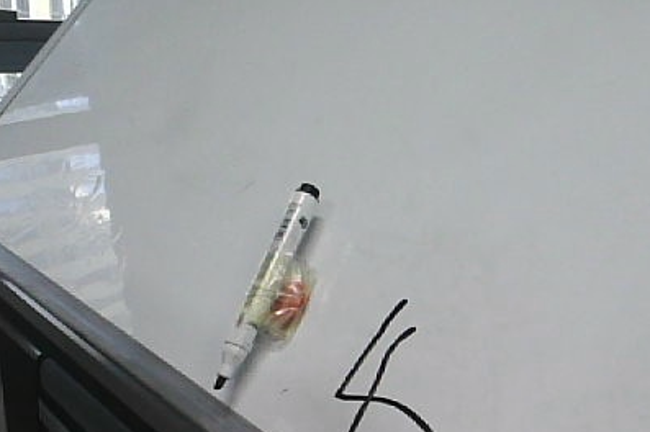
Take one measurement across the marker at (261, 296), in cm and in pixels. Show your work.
Real size ≈ 13.1 cm
Edges: (219, 388), (313, 185)
Size in pixels = √((313 − 219)² + (388 − 185)²) = 224 px
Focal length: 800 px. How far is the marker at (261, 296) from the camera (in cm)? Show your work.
Depth = focal length × real size ÷ size in pixels = 800 × 13.1 ÷ 224 = 46.8 cm
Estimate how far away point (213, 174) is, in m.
0.575
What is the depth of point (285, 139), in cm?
54.4
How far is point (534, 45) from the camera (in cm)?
45.2
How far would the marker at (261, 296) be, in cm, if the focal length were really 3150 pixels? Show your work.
Depth = focal length × real size ÷ size in pixels = 3150 × 13.1 ÷ 224 = 184.2 cm
